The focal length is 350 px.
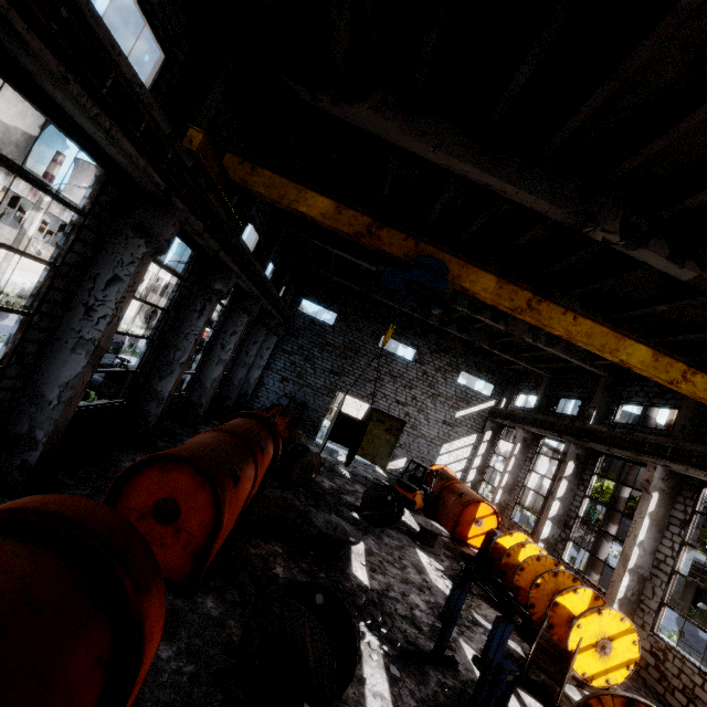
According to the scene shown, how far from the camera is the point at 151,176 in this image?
20.6ft

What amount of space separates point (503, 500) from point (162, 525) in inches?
781

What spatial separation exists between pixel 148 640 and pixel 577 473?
60.4ft

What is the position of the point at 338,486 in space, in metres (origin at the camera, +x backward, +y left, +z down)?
(-16.94, 0.71, 6.38)

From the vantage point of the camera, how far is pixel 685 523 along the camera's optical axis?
11695 millimetres

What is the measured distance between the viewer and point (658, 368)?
30.5ft

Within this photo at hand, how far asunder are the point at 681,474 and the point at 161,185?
17.7 metres

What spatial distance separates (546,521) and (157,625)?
57.6ft

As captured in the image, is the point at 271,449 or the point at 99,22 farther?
the point at 271,449

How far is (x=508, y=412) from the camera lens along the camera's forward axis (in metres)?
23.4

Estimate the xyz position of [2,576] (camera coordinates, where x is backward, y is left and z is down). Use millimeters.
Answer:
(-2771, 2750, 1745)

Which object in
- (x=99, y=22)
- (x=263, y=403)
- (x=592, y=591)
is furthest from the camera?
(x=263, y=403)

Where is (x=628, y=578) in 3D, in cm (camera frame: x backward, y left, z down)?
(-1202, -934, 765)

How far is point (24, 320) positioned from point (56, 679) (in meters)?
6.08

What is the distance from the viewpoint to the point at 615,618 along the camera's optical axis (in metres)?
9.19

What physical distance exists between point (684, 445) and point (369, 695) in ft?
41.1

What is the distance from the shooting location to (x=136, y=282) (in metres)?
7.43

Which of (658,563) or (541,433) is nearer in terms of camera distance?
(658,563)

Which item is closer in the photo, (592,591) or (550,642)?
(550,642)

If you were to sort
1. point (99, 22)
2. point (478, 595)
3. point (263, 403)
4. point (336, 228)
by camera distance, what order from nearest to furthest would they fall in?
point (99, 22)
point (336, 228)
point (478, 595)
point (263, 403)

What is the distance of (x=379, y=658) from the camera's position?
22.8 ft

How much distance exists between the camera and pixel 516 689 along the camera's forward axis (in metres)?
7.88

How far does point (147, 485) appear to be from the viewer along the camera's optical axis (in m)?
6.50
